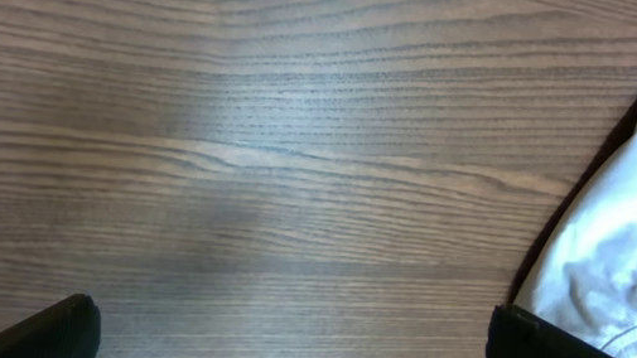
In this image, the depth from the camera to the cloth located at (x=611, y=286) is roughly 30.6 cm.
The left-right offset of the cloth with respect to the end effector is 23.8 cm right.
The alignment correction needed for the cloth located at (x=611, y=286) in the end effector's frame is 23.8 cm right and 13.9 cm down.
